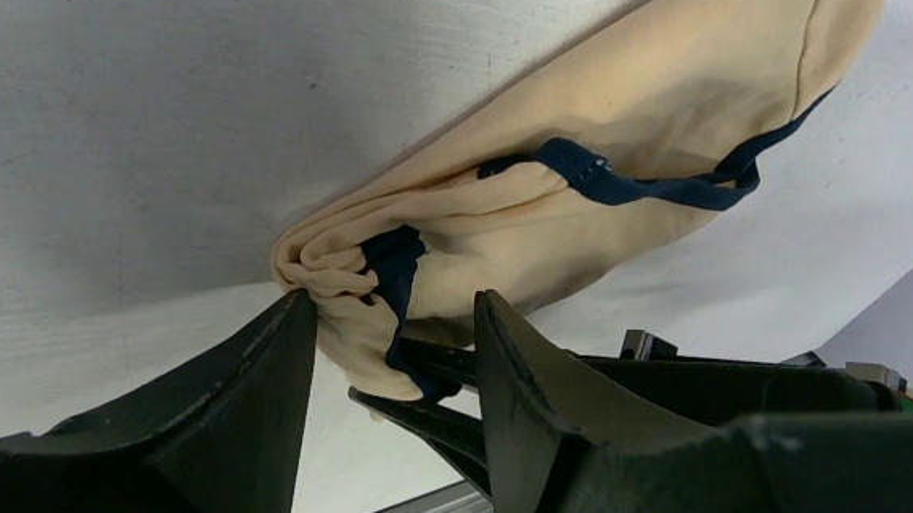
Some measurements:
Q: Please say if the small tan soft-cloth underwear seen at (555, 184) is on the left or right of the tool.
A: right
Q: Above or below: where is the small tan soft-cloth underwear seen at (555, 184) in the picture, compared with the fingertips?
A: above
